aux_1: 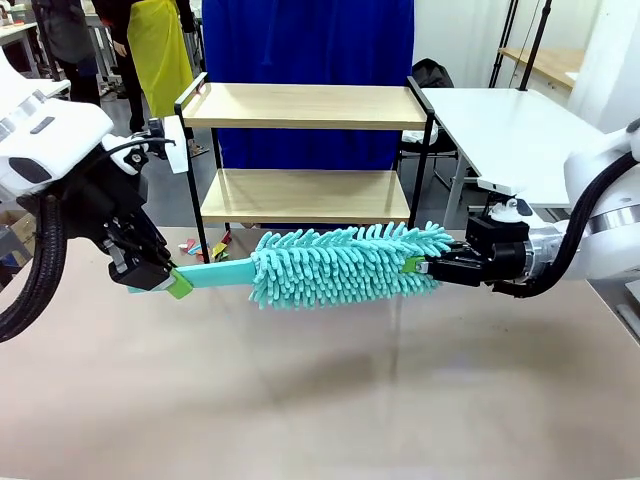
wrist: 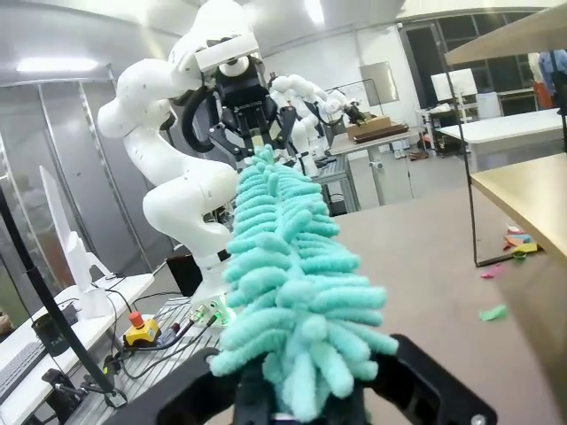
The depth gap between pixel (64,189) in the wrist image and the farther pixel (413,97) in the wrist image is 8 ft.
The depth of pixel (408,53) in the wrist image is 16 ft.
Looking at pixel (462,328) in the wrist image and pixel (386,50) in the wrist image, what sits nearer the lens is pixel (462,328) in the wrist image.
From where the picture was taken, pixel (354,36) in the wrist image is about 16 ft away.
